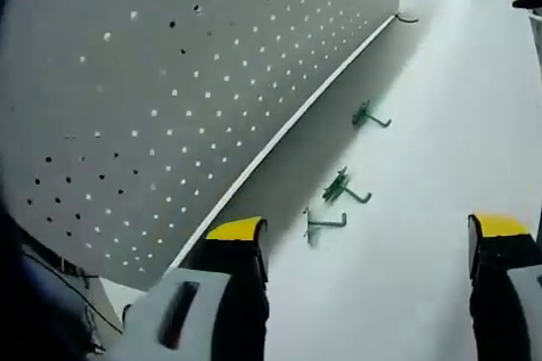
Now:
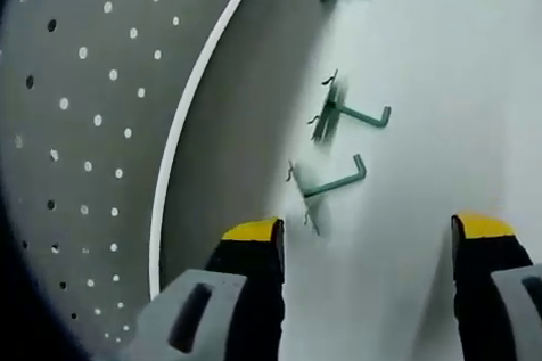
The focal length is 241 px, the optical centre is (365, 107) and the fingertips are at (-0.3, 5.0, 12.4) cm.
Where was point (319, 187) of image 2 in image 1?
[317, 221]
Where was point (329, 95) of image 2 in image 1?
[338, 178]
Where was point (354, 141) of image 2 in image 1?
[346, 207]
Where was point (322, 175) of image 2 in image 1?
[321, 217]
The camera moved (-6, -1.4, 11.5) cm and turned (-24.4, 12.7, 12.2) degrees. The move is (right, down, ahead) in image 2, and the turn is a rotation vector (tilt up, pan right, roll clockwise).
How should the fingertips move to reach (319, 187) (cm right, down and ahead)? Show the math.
In image 1: (317, 221)
Lens distortion: too large to triangulate
Estimated depth ≈ 13.4 cm
Right of the camera ≈ -2.7 cm
Down from the camera ≈ 4.7 cm
From the fingertips = (right, down, depth) - fingertips = (-2.7, 4.7, 13.4) - (-0.3, 5.0, 12.4) = (-2.4, -0.3, 1.0) cm
If I closed now, would that point be between the fingertips? maybe
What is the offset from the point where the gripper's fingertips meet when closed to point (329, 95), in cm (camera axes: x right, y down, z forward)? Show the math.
In image 1: (338, 178)
Lens distortion: small
Without the rotation = (338, 178) rotated by (24.4, -12.7, -12.2) degrees = (288, 84)
Parallax in x = 288 - 329 = -41 px
Pixels from centre = 288 - 365 = -77 px
Depth = (focal length · move right - pixels from centre · move ahead) / parallax = (241 · (-6) - (-77) · 11.5) / (-41) = (-1446 - (-885.5)) / (-41) = -560.5 / (-41) = 13.7 cm
Right of the camera = (x - centre x) · depth / focal length = (329 - 365) · 13.7 / 241 = -2.0 cm
Down from the camera = (y - centre y) · depth / focal length = (95 - 107) · 13.7 / 241 = -0.7 cm
From the fingertips = (right, down, depth) - fingertips = (-2.0, -0.7, 13.7) - (-0.3, 5.0, 12.4) = (-1.7, -5.7, 1.3) cm
If I closed now, would that point be between the fingertips? no
